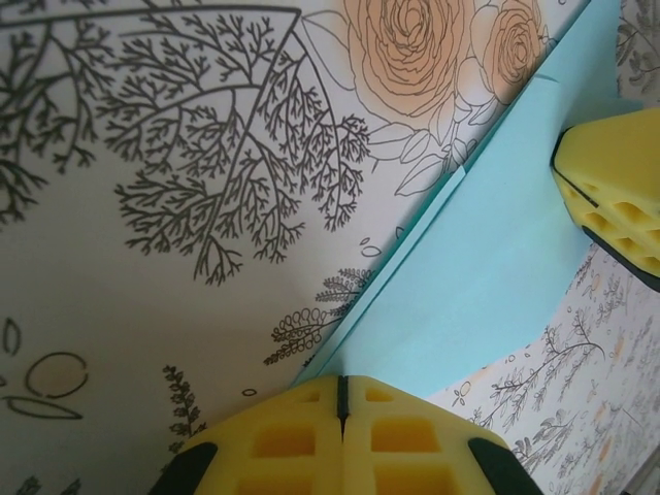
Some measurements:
pixel x=458, y=125 distance to camera = 10.1 cm.
front-most of pixel x=156, y=306, pixel x=641, y=182 = Pixel x=156, y=306.
pixel x=467, y=48 depth (from camera) = 9.6 cm.
